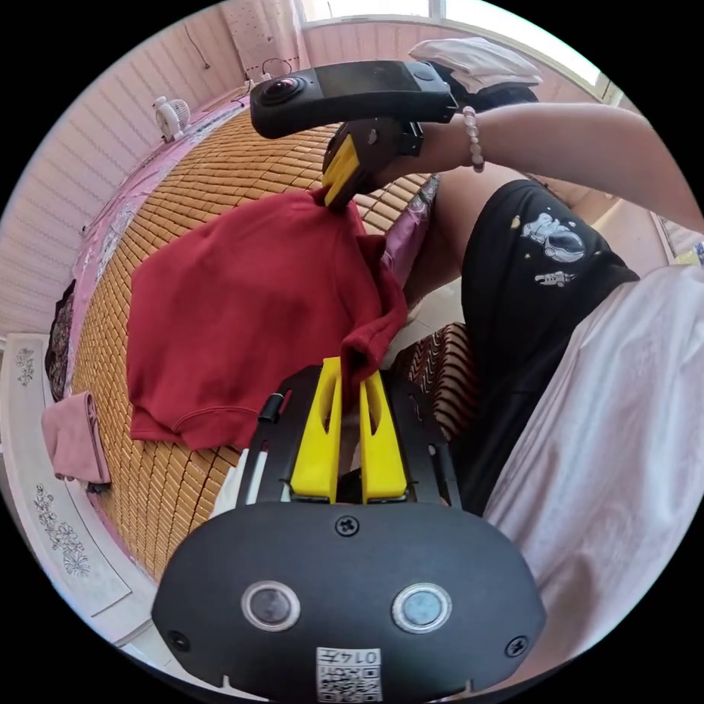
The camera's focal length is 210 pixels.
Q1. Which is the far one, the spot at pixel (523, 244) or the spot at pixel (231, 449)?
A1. The spot at pixel (231, 449)

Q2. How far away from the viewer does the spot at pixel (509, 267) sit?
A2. 0.166 m

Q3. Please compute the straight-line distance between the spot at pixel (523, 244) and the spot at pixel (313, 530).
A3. 0.261 m

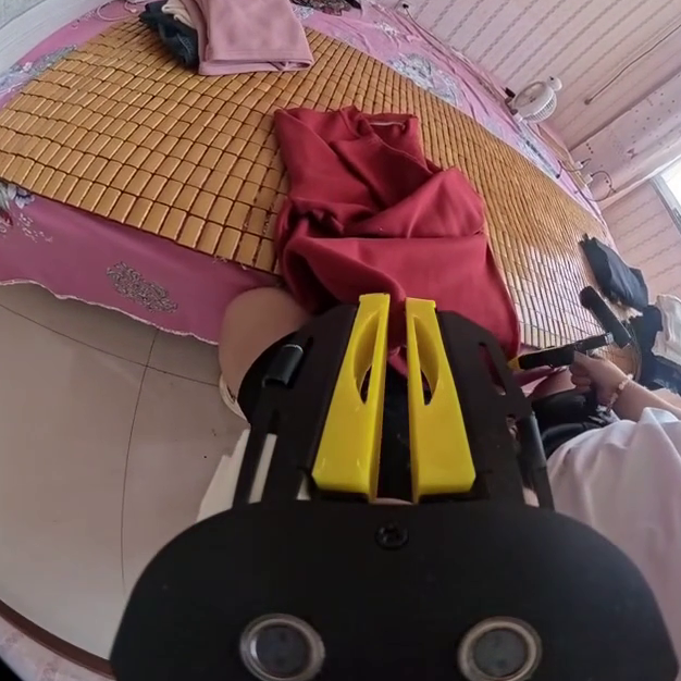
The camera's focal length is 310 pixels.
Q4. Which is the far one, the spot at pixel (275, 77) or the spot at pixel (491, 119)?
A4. The spot at pixel (491, 119)

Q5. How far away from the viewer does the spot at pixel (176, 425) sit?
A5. 0.731 m

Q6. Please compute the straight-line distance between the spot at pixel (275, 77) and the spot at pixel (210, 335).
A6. 0.527 m

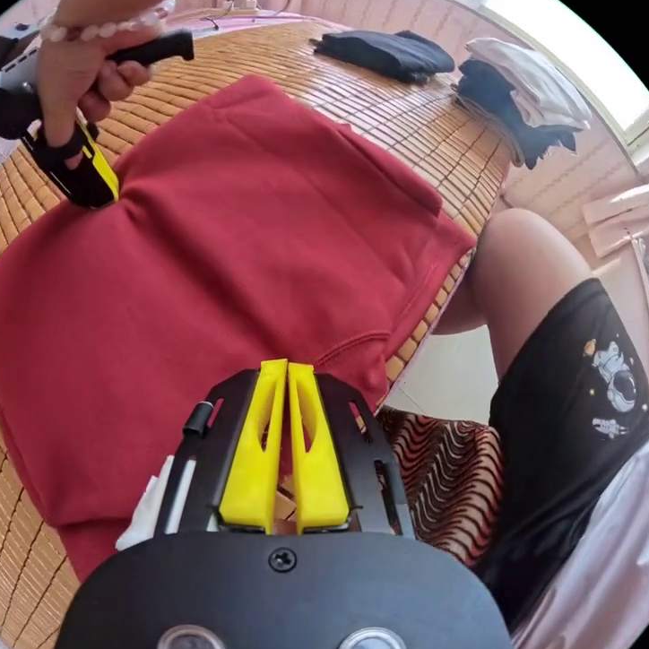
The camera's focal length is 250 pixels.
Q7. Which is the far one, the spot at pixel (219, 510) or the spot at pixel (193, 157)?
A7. The spot at pixel (193, 157)

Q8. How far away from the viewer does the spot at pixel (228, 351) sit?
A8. 0.169 m

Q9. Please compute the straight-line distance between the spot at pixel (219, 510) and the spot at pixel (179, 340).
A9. 0.142 m

